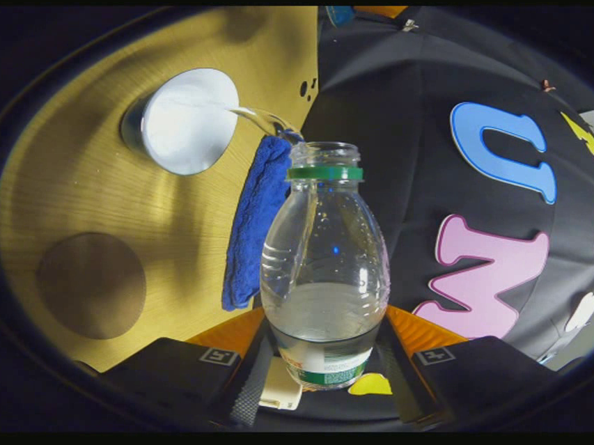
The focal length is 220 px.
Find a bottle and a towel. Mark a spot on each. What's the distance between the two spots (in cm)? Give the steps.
Bottle: pixel (326, 263), depth ≈ 9.3 cm
Towel: pixel (264, 193), depth ≈ 32.7 cm
Offset across the image ≈ 12.0 cm
Depth offset = 32.7 - 9.3 = 23.4 cm
Distance = sqrt(offset across the image^2 + depth offset^2) = sqrt(12.0^2 + 23.4^2) = 26.3 cm
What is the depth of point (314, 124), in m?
0.47
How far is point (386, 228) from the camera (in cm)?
45.1
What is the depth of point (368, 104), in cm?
40.6
